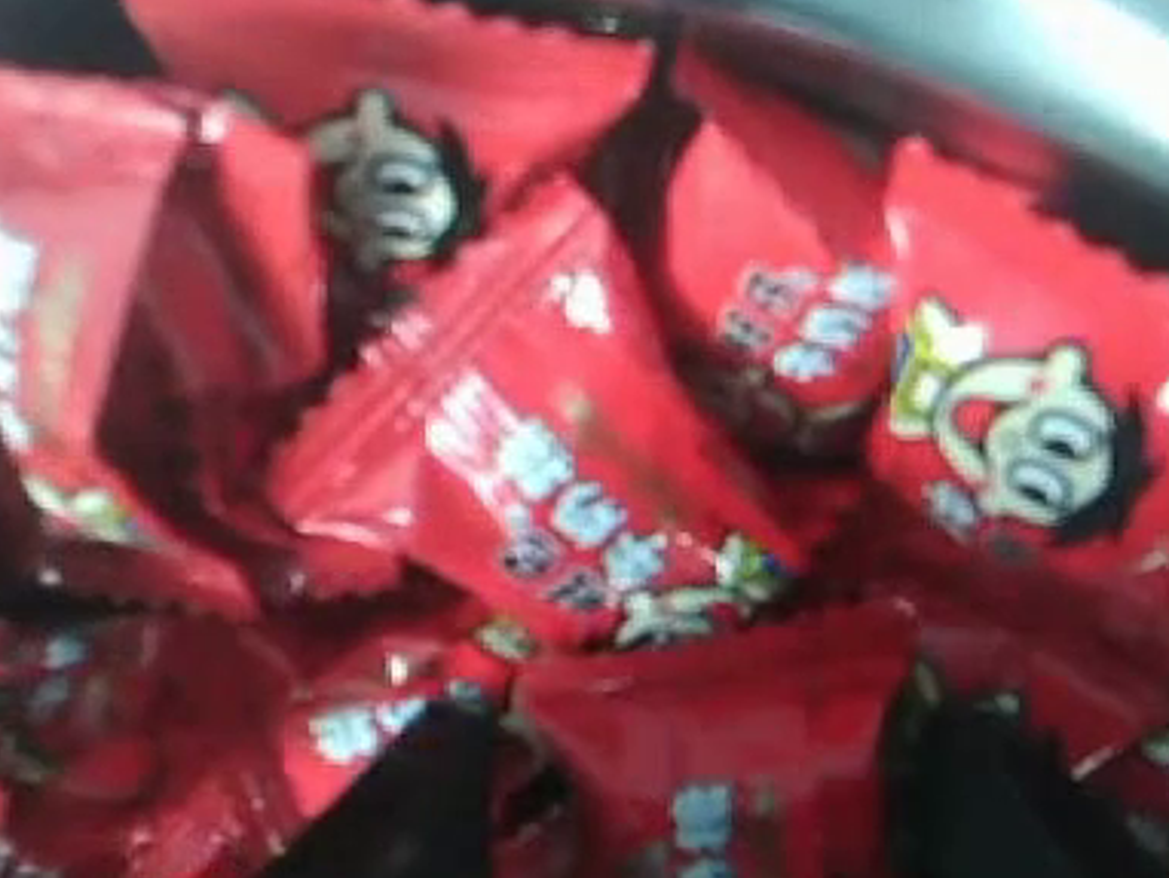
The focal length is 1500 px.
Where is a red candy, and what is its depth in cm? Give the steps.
Location: (564, 487)
Opposite edges: (409, 306), (598, 639)
Apparent span = √((598 − 409)² + (639 − 306)²) = 383 px
True span ≈ 2.7 cm
Depth = focal length × true span ÷ apparent span = 1500 × 2.7 ÷ 383 = 10.6 cm
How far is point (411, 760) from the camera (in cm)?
10.4
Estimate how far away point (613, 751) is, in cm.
10.6
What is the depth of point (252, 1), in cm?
8.5
